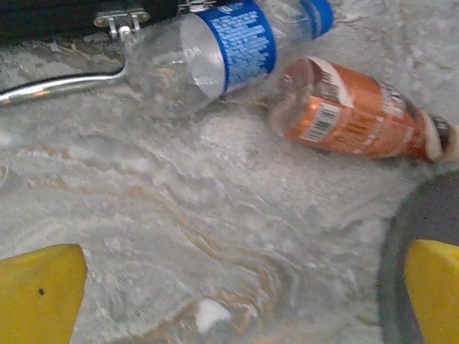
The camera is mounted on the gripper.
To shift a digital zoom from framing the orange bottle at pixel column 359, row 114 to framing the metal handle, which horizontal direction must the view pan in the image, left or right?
left
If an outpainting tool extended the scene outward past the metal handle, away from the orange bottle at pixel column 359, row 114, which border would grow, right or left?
left
